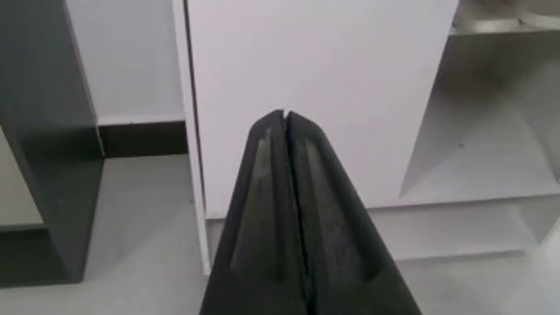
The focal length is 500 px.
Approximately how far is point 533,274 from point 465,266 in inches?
3.42

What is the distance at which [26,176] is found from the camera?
49.8 centimetres

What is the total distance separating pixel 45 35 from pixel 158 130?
0.847 ft

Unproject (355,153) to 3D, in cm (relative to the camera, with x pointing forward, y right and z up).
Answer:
(53.5, 7.9, 0.4)

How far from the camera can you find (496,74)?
2.540 feet

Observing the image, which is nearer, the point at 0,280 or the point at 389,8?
the point at 389,8

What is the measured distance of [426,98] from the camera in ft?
1.626

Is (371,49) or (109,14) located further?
(109,14)

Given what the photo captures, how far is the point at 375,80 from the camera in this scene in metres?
0.472

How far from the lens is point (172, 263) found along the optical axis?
668 mm

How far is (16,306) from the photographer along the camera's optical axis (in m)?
0.609

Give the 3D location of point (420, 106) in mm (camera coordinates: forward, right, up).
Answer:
(501, 137, 50)

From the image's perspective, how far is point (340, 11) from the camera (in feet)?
1.371

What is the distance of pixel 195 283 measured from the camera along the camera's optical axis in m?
0.649

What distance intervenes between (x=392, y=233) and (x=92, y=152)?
449 mm

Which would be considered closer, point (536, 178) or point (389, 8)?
point (389, 8)

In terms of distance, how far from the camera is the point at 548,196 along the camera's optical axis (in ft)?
2.106

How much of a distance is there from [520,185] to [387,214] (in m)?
0.161

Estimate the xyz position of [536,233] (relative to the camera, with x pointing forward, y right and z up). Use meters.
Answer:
(0.689, 0.339, -0.101)

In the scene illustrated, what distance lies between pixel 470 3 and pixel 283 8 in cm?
22.3

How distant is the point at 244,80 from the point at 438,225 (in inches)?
14.70
